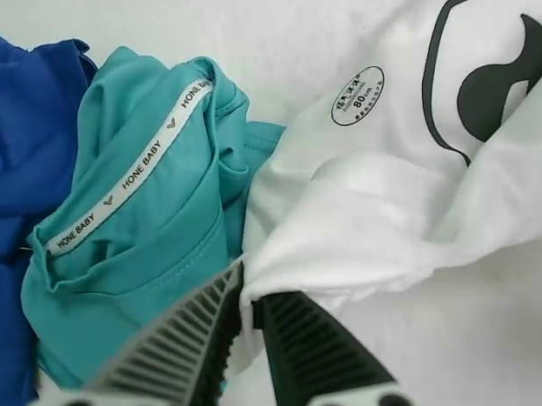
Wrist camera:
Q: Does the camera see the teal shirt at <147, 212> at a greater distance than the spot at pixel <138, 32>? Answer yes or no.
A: no
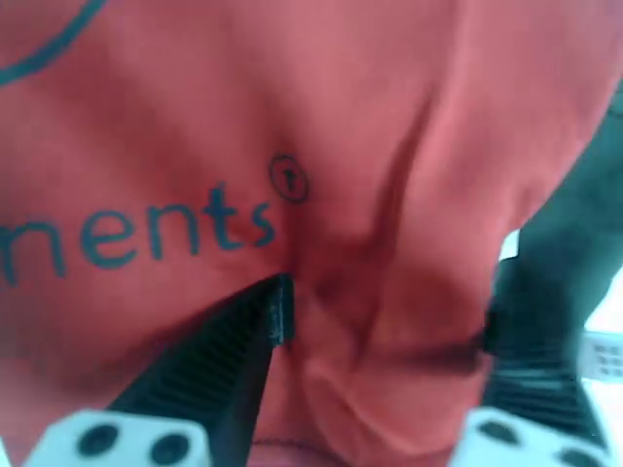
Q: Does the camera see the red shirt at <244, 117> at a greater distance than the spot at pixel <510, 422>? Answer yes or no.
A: yes
